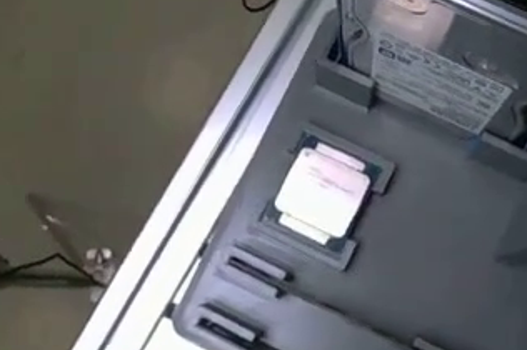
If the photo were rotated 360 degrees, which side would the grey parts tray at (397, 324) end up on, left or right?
right
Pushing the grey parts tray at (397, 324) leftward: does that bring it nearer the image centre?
yes
